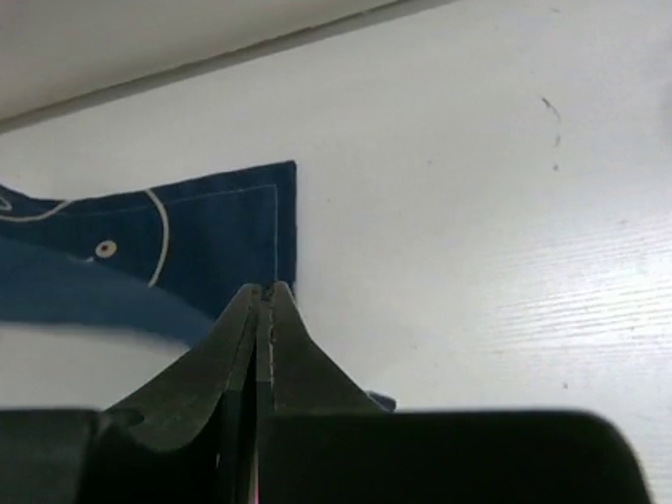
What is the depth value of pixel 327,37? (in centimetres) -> 57.7 cm
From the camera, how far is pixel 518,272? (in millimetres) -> 454 mm
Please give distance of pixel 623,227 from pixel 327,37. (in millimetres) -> 303 mm
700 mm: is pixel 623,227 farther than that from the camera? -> no
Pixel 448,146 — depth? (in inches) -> 19.7 in
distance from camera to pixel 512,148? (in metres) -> 0.482 m
